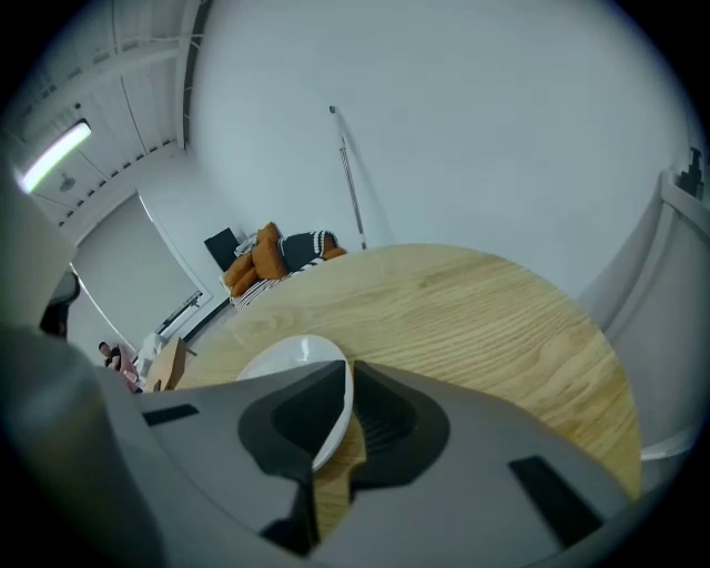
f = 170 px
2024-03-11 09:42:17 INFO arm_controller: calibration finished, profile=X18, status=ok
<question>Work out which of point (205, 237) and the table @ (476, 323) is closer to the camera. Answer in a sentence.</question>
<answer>Between point (205, 237) and the table @ (476, 323), the one that comes first in depth is the table @ (476, 323).</answer>
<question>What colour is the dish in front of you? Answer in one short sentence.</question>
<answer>The dish is white.</answer>
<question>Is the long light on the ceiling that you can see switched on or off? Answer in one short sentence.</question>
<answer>The ceiling light is switched on.</answer>
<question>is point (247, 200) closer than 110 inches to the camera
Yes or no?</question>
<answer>yes</answer>
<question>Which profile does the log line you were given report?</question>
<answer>Profile X18</answer>
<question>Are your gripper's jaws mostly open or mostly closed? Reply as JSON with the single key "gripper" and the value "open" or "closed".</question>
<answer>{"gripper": "closed"}</answer>
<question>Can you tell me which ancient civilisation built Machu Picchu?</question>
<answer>The Inca</answer>
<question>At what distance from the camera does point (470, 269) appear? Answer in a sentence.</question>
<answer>From the viewpoint of this photo, point (470, 269) is 7.7 inches away.</answer>
